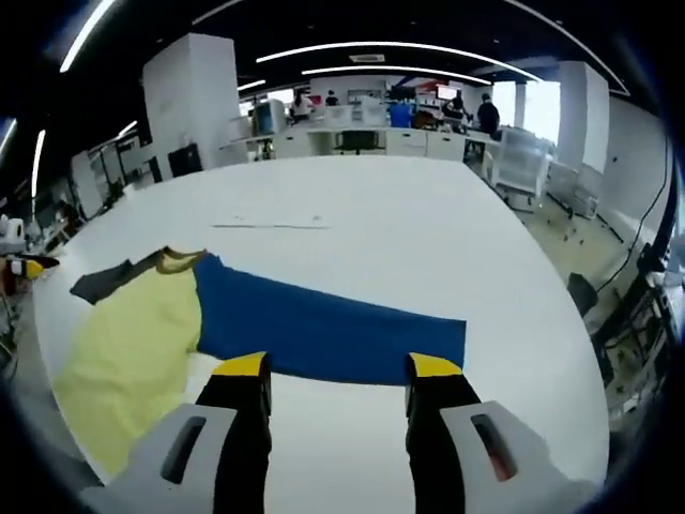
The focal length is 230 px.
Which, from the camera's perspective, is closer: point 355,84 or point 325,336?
point 325,336

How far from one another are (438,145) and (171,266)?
2260 millimetres

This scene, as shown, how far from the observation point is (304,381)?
0.646 ft

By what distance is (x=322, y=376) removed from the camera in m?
0.200

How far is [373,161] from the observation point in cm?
80.6

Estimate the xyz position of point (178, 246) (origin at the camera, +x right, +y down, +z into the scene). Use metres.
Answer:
(-0.364, -0.025, 0.423)

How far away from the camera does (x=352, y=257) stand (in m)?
0.349

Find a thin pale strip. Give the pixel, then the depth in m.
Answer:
[275, 226], 0.447 m

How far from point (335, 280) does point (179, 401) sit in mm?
258

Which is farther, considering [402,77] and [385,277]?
[402,77]

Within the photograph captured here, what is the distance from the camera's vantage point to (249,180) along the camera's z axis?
743 millimetres

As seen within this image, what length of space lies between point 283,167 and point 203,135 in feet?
7.584

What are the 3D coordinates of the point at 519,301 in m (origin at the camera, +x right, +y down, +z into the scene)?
(0.253, 0.061, 0.238)

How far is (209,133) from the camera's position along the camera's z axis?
2240 millimetres

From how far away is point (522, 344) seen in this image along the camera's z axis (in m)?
0.188

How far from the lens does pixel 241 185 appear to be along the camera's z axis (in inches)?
27.65

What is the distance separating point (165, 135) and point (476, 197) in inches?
138.07

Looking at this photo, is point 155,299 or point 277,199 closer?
point 155,299
